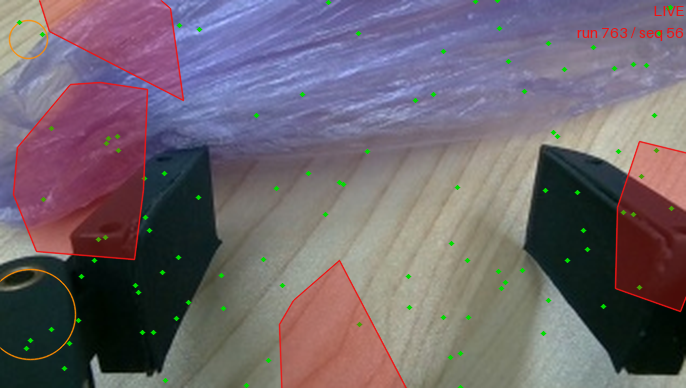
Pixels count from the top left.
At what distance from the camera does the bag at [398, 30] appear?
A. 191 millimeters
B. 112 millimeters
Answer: B
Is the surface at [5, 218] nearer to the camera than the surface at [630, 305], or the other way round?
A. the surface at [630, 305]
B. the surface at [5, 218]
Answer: A
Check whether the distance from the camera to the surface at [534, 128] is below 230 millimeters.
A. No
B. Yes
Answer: B
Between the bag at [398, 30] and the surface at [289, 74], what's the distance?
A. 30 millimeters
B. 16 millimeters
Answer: A
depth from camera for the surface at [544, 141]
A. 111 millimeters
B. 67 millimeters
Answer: A
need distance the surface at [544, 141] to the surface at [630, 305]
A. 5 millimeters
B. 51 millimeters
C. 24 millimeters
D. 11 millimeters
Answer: B
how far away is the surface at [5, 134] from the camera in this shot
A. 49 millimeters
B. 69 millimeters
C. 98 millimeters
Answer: C
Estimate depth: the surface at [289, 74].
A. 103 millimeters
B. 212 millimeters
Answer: A
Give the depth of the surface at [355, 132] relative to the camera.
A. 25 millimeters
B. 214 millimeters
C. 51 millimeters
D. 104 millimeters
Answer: D
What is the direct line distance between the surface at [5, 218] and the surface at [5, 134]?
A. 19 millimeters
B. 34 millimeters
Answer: A
